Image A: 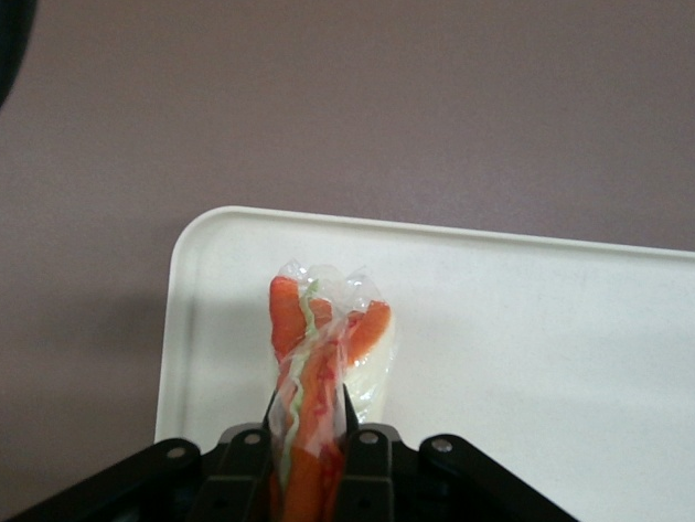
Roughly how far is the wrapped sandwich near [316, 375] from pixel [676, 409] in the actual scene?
About 237mm apart.
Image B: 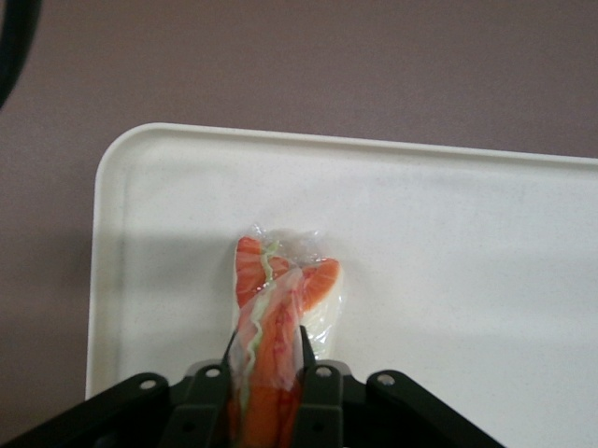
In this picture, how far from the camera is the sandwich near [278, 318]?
That's 141mm.
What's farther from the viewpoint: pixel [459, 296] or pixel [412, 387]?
Pixel [459, 296], I'd say.
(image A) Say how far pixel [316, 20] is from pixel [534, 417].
Around 265mm, point to point.
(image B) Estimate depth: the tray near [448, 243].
Somewhere near 207mm.
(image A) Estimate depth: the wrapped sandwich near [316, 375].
The camera is 135mm from the wrapped sandwich near [316, 375].
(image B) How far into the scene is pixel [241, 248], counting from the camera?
Somewhere near 188mm.
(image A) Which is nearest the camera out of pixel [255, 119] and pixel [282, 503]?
I'd say pixel [282, 503].
